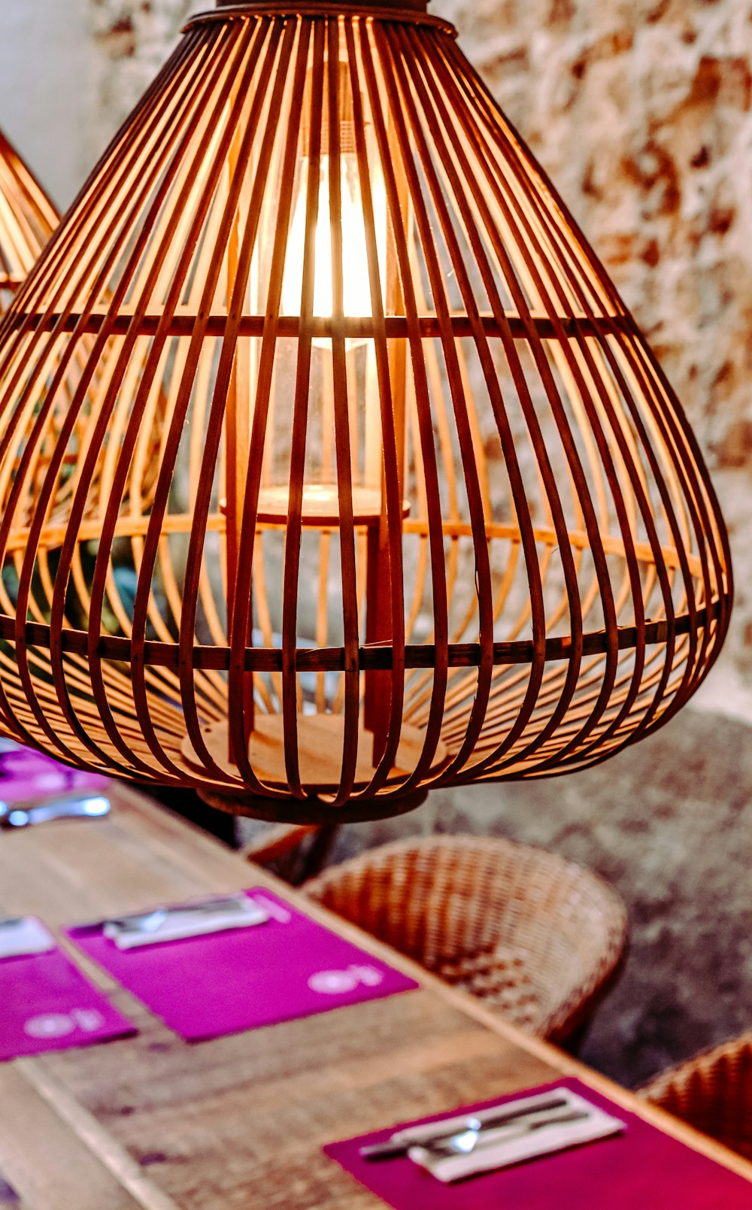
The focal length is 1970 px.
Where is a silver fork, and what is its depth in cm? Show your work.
Location: (498, 1134)
Edges: (426, 1150), (589, 1112)
Size in the image = sqrt((589 - 426)^2 + (1150 - 1112)^2) = 167 px
Real size ≈ 15.1 cm
Depth = focal length * real size / size in the image = 1970 * 15.1 / 167 = 178.1 cm
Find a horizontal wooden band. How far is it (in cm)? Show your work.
Location: (332, 326)
Edges: (12, 326), (636, 326)
Size in the image = 636 - 12 = 624 px
Real size ≈ 37.8 cm
Depth = focal length * real size / size in the image = 1970 * 37.8 / 624 = 119.3 cm
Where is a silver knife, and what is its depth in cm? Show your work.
Location: (459, 1128)
Edges: (359, 1154), (567, 1096)
Size in the image = sqrt((567 - 359)^2 + (1154 - 1096)^2) = 216 px
Real size ≈ 19.6 cm
Depth = focal length * real size / size in the image = 1970 * 19.6 / 216 = 178.8 cm
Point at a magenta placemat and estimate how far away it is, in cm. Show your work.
Location: (246, 971)
Edges: (81, 947), (413, 979)
Size in the image = sqrt((413 - 81)^2 + (979 - 947)^2) = 334 px
Real size ≈ 34.9 cm
Depth = focal length * real size / size in the image = 1970 * 34.9 / 334 = 205.8 cm
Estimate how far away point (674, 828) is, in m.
2.528
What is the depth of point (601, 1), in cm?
252.5
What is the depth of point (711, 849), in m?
2.478
